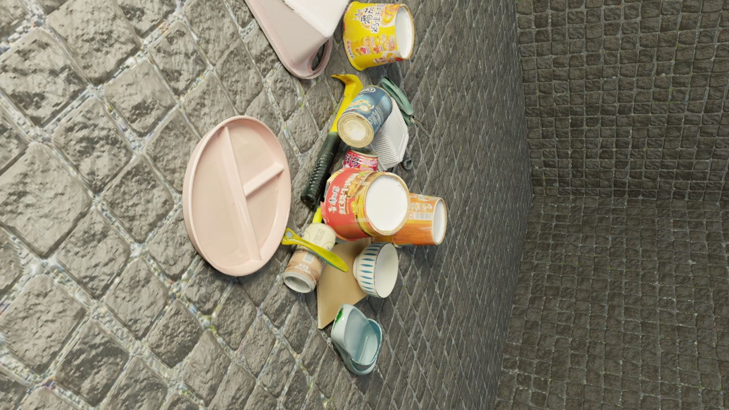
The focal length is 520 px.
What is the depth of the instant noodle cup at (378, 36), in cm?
107.3
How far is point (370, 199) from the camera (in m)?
0.878
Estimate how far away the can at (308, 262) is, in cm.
90.9
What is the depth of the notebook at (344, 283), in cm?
107.2
